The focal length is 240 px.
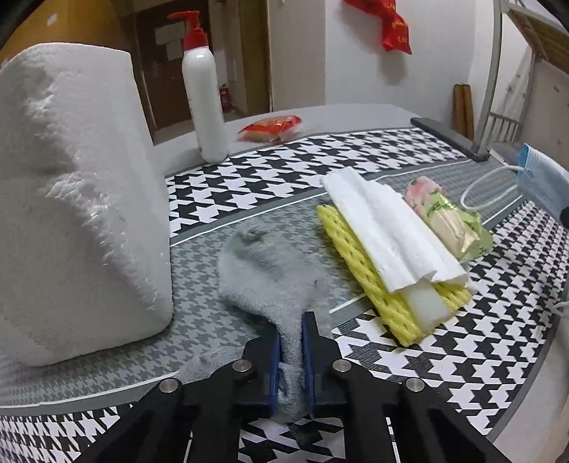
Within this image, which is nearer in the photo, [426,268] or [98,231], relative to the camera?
[98,231]

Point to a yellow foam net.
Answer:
(358, 259)

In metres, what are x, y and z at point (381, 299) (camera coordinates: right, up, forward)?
(0.054, -0.037, 0.121)

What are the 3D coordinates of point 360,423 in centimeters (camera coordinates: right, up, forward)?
(2.0, -5.0, 4.5)

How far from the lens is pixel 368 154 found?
11.03 inches

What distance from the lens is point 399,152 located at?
292 millimetres

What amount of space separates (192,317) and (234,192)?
0.434 feet

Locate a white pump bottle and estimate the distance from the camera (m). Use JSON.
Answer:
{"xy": [205, 92], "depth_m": 0.220}

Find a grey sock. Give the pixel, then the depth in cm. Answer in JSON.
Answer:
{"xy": [265, 267], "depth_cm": 14.0}

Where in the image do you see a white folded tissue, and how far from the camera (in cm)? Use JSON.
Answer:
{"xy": [385, 228], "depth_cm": 13.9}

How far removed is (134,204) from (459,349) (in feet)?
0.695

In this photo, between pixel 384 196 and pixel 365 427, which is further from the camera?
pixel 384 196

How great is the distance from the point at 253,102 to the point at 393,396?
9.546 ft

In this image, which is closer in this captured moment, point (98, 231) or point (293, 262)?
point (98, 231)

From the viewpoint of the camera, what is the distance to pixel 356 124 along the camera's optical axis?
0.371 m

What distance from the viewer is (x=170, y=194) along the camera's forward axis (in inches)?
9.47

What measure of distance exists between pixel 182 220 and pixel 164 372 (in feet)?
0.443

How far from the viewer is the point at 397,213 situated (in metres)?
0.150

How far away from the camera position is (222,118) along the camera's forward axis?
0.834 feet

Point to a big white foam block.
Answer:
[56,201]

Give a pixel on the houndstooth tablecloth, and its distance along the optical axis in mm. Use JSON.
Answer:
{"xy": [424, 356], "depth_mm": 106}

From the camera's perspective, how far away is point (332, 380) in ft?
0.221

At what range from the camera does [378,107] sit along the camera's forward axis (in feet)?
1.584
